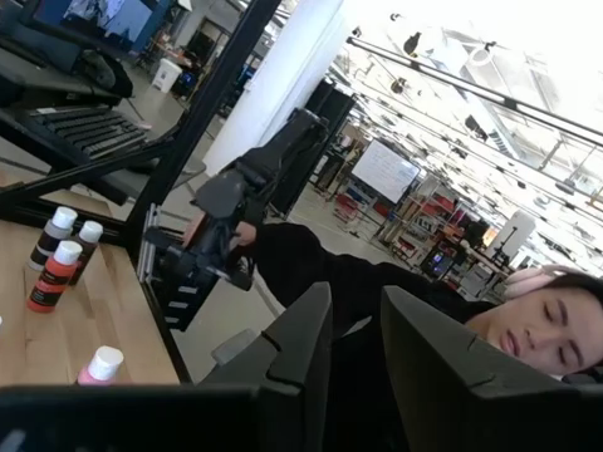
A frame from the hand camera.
Between the surface at x=292, y=40 and the surface at x=381, y=397, the nearer to the camera turns out to be the surface at x=381, y=397.
As for the surface at x=464, y=265 and the surface at x=53, y=273, the farther away is the surface at x=464, y=265.
Checking the surface at x=186, y=367 against the surface at x=573, y=158, the farther from the camera turns out to be the surface at x=573, y=158.
The z-distance from the camera to the surface at x=302, y=274 is 58.2 cm.
The 3D distance between the surface at x=573, y=158 and the surface at x=186, y=367 comes to 427.7 cm.
